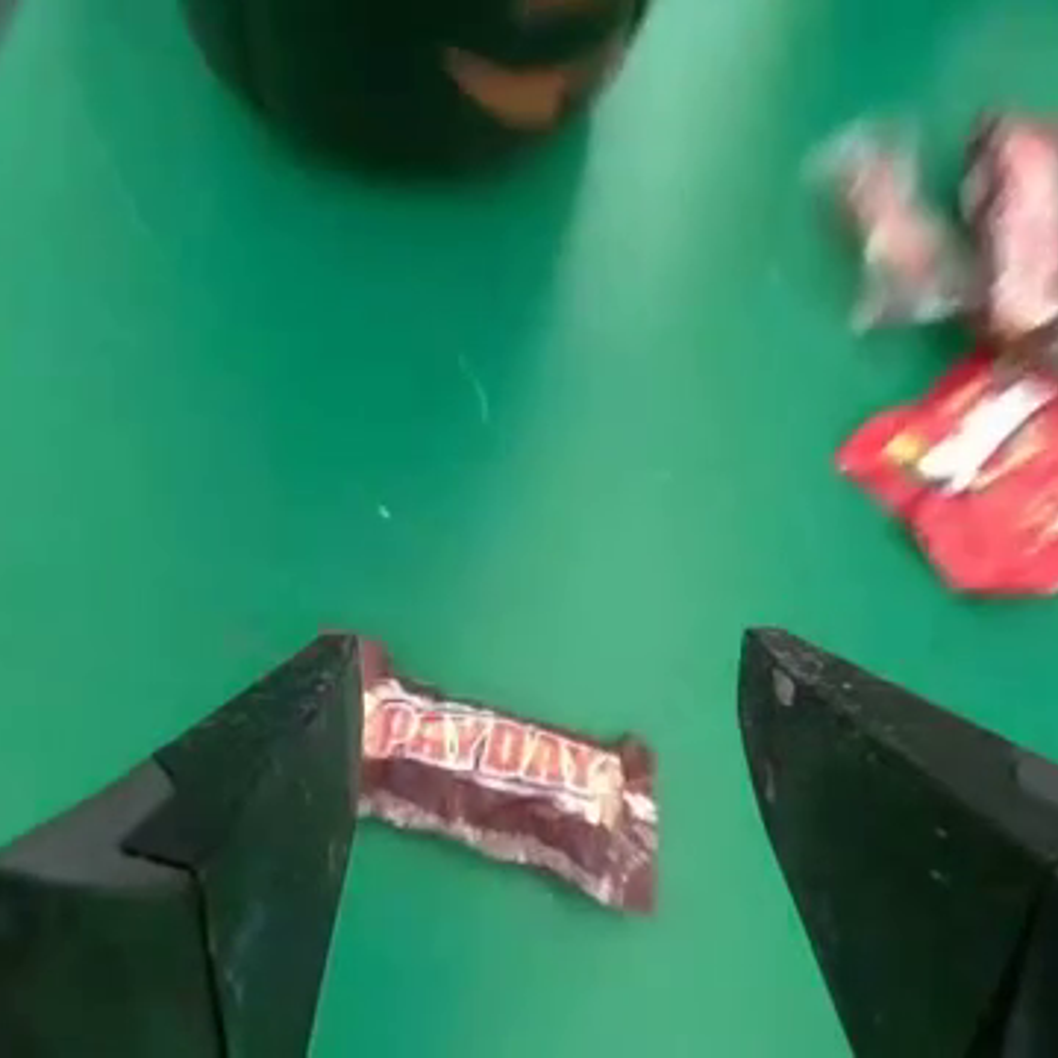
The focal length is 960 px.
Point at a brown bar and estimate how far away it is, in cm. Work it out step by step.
Position in the image: (504, 792)
Endpoints: (479, 850), (527, 720)
Span in pixels = √((527 − 479)² + (850 − 720)²) = 139 px
Real span ≈ 3.4 cm
Depth = focal length × real span / span in pixels = 960 × 3.4 / 139 = 23.5 cm
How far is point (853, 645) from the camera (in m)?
0.266
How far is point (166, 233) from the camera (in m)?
0.290
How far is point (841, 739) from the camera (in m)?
0.083
